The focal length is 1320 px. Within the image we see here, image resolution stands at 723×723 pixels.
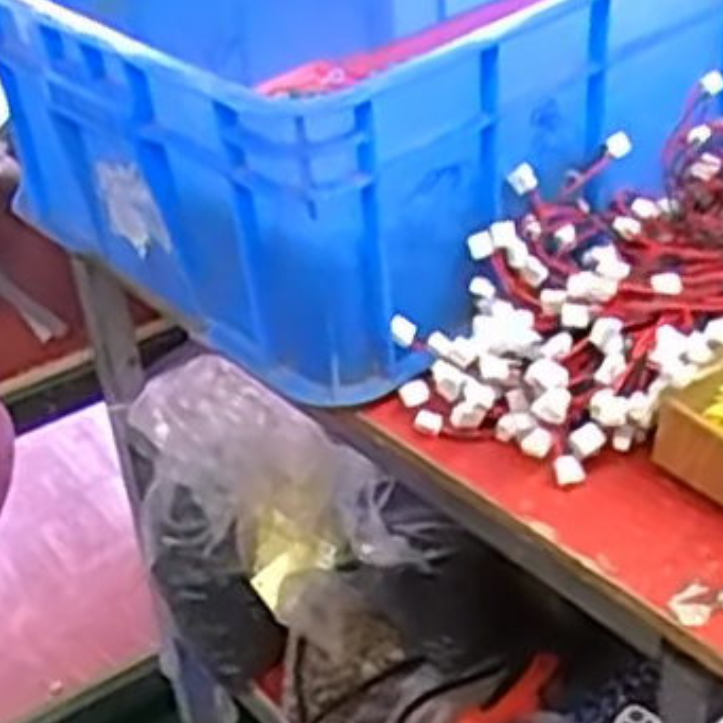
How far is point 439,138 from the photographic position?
2.452 ft

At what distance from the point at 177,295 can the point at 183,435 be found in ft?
0.69

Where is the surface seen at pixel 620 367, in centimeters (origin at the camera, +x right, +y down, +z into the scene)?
(14.0, 0.3, 71.1)

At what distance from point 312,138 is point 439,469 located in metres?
0.20

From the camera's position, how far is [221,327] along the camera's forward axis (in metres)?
0.83

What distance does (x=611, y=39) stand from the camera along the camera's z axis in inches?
30.59

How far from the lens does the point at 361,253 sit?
0.72 m

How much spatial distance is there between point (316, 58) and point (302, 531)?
388mm

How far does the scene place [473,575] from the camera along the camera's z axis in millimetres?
1076

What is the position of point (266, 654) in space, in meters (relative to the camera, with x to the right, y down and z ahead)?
(-0.082, 0.253, 1.148)

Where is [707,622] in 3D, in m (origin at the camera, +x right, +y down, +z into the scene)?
(0.165, 0.125, 0.630)

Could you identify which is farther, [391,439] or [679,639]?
[391,439]

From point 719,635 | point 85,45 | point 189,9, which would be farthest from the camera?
point 189,9

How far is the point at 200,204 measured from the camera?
2.522 ft

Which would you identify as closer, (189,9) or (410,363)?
(410,363)

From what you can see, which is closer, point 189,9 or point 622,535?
point 622,535

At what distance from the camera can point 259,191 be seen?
70.8 centimetres

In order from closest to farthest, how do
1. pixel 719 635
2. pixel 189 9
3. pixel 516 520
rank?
1. pixel 719 635
2. pixel 516 520
3. pixel 189 9

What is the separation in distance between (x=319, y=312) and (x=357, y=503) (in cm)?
24.0

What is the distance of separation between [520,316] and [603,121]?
0.14 metres

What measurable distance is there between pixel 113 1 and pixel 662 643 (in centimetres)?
65.9

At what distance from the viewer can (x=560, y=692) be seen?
3.305ft

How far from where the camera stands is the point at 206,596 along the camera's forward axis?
1143mm
